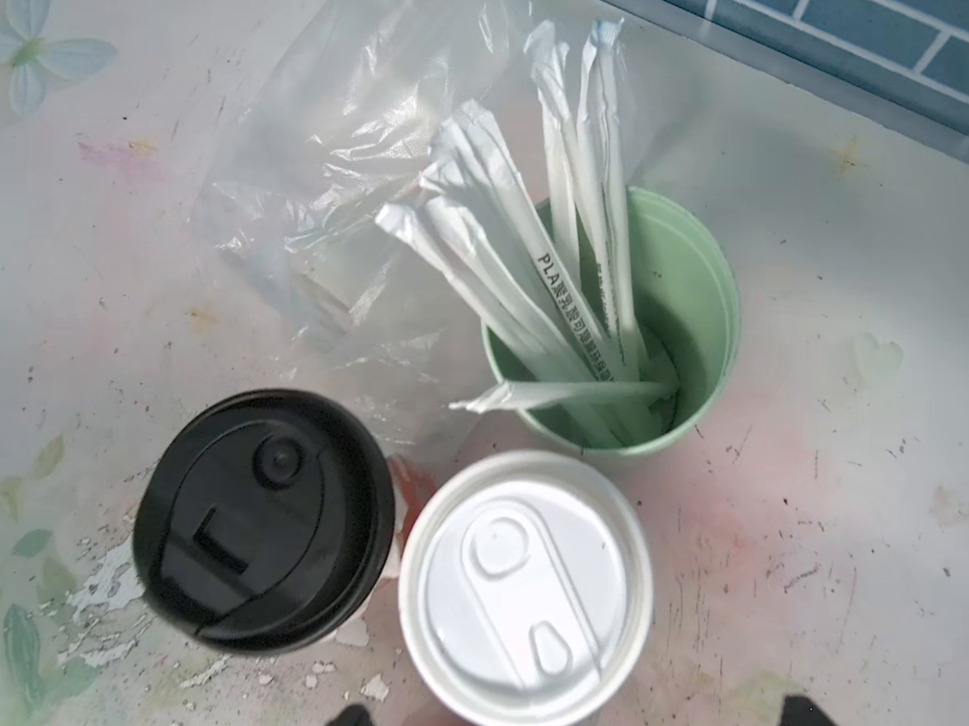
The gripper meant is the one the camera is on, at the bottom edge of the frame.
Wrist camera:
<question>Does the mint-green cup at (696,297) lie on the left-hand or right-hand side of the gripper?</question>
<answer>right</answer>
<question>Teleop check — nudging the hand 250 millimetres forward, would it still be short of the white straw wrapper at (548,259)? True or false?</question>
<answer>false</answer>
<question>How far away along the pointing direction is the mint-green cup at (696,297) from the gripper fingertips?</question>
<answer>8.3 inches</answer>
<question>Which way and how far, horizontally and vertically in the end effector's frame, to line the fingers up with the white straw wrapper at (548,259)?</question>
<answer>0.3 inches to the left, 1.4 inches up</answer>
